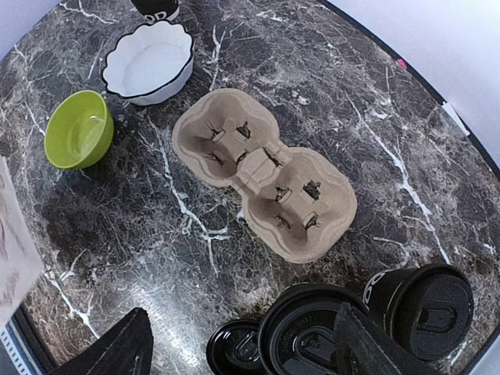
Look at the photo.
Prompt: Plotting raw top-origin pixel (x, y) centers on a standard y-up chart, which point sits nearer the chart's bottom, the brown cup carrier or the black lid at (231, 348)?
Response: The brown cup carrier.

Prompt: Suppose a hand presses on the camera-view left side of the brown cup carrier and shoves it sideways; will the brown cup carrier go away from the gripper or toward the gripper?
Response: Away from the gripper.

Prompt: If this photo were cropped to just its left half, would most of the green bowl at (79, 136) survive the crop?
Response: Yes.

